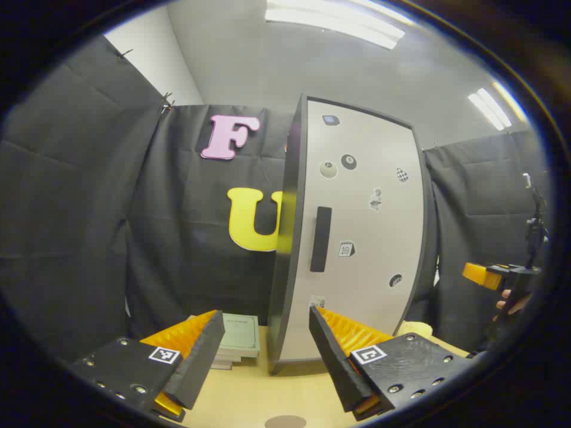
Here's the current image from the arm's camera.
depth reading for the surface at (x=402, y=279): 46.9 cm
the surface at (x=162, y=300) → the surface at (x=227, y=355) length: 58.1 cm
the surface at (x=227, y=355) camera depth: 47.4 cm
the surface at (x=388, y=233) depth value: 46.9 cm
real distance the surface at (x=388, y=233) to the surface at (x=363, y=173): 19.6 cm
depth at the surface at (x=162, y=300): 79.2 cm
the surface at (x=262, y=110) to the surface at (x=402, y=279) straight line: 120.3 cm
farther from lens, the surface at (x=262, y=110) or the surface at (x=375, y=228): the surface at (x=262, y=110)
